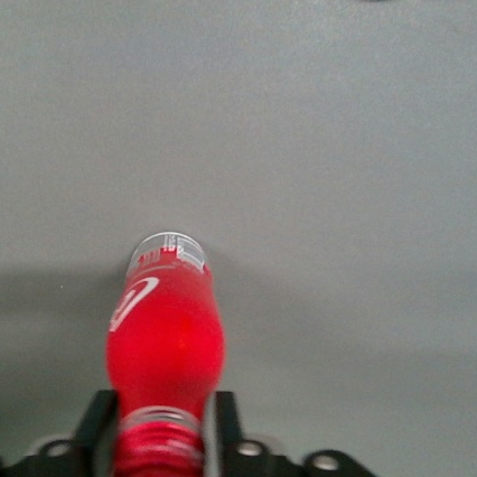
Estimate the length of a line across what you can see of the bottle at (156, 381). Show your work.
True size ≈ 3.9 cm
Opposite edges: (110, 381), (218, 381)
Size in pixels = 218 - 110 = 108 px
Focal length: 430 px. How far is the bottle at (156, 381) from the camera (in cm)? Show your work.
Distance from the camera = focal length × true size / size in pixels = 430 × 3.9 / 108 = 15.5 cm
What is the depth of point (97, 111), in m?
0.259
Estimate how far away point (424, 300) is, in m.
0.301
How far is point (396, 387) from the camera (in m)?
0.322
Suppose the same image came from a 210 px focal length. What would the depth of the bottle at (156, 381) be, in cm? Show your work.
Distance from the camera = focal length × true size / size in pixels = 210 × 3.9 / 108 = 7.6 cm
